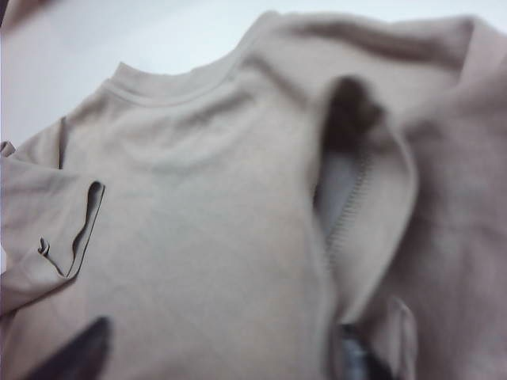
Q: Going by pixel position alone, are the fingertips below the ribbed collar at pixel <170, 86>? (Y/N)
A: Y.
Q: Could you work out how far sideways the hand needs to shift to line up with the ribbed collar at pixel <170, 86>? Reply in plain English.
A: I need to move sideways to line up with the ribbed collar at pixel <170, 86>, and the move is 67 millimetres to the left.
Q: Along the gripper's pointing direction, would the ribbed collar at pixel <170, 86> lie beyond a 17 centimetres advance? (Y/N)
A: Y
